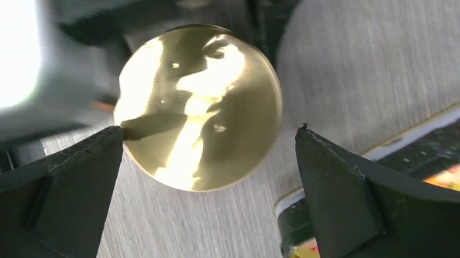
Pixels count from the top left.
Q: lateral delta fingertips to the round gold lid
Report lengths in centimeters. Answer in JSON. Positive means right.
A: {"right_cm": -0.5}
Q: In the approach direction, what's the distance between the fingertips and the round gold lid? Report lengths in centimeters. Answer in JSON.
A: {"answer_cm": 0.8}
